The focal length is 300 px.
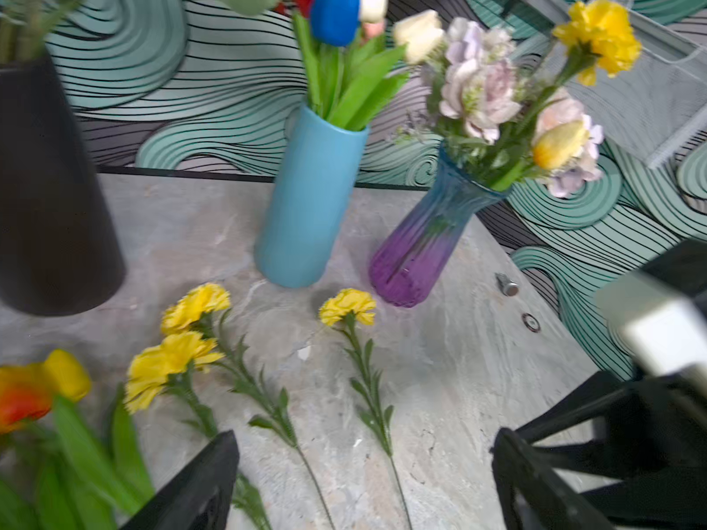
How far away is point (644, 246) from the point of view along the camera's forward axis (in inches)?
21.60

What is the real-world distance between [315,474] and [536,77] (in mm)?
439

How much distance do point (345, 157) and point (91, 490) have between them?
32.6 centimetres

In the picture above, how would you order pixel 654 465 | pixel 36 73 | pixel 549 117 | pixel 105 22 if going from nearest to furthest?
1. pixel 654 465
2. pixel 36 73
3. pixel 549 117
4. pixel 105 22

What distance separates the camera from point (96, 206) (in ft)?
0.88

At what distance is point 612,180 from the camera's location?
581mm

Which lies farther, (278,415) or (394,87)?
(278,415)

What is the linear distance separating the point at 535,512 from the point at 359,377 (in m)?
0.32

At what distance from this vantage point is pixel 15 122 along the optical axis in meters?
0.19

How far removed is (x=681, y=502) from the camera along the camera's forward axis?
0.12m

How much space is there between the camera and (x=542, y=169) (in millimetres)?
299

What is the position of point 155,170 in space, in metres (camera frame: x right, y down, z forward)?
(-0.309, -0.137, 0.479)

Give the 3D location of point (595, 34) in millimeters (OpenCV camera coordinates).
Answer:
(207, -184, 249)

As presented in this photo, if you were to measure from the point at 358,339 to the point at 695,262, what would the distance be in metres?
0.34

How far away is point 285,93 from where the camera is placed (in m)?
0.50

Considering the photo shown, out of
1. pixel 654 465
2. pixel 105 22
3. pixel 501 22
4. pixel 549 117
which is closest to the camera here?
pixel 654 465

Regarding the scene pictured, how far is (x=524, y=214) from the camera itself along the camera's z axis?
0.73 meters

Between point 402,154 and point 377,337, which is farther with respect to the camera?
point 402,154

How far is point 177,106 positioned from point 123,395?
371mm

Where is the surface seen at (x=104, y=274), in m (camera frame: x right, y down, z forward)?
(-0.249, 0.009, 0.307)

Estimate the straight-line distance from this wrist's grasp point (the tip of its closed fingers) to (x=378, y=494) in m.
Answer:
0.27

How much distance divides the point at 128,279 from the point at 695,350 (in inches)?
18.02

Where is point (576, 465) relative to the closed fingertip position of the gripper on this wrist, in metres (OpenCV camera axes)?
(0.139, 0.068, 0.088)

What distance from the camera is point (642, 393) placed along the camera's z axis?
16.1cm

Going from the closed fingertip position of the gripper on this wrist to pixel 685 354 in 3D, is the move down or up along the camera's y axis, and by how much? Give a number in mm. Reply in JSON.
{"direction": "up", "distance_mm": 21}

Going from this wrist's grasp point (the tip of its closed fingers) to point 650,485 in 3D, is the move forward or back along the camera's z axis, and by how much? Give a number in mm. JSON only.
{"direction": "forward", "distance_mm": 35}

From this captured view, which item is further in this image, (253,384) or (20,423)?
(253,384)
